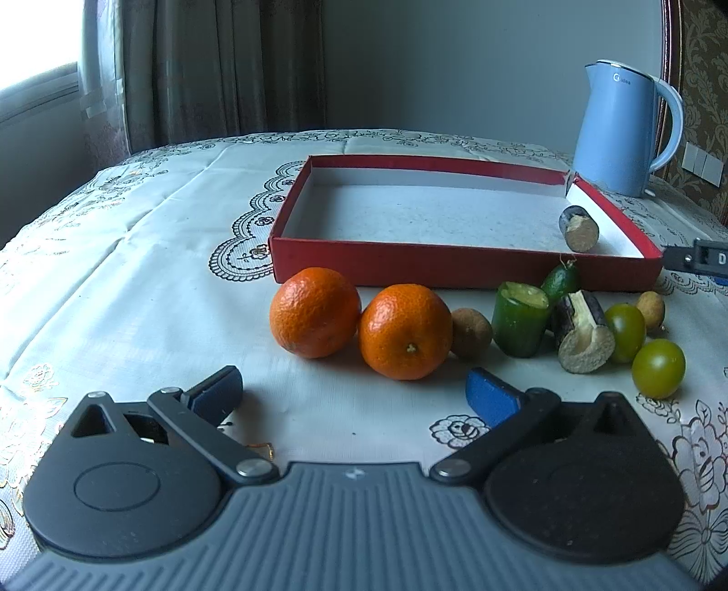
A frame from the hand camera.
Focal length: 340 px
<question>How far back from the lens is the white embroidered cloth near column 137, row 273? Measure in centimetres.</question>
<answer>Approximately 22.7 cm.</answer>
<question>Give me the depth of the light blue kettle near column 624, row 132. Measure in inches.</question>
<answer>I'd estimate 15.0 in.</answer>
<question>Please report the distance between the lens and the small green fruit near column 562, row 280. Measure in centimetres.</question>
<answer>That's 17.3 cm.</answer>
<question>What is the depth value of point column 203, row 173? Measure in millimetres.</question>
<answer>I'd say 412 mm.</answer>
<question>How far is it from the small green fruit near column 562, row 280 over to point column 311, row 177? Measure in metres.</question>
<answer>0.262 m</answer>
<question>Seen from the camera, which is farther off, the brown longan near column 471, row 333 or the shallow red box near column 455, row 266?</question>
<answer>It's the shallow red box.</answer>
